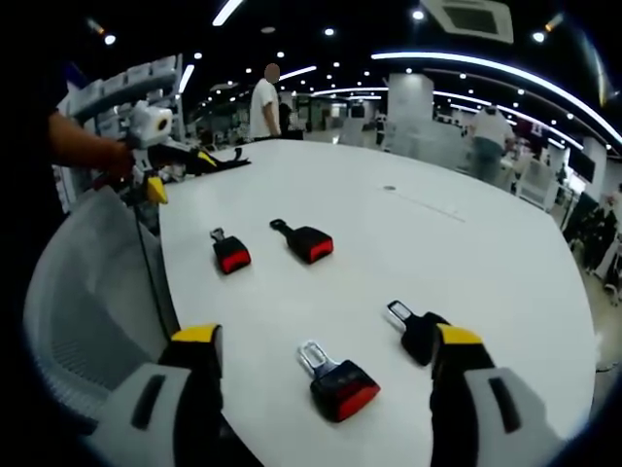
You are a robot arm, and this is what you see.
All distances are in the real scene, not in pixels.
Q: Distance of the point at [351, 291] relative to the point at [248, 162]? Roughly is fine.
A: It comes to 886 millimetres.
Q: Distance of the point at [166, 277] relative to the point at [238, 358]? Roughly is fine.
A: It comes to 217 millimetres.
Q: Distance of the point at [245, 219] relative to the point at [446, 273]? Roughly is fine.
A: It comes to 419 millimetres.
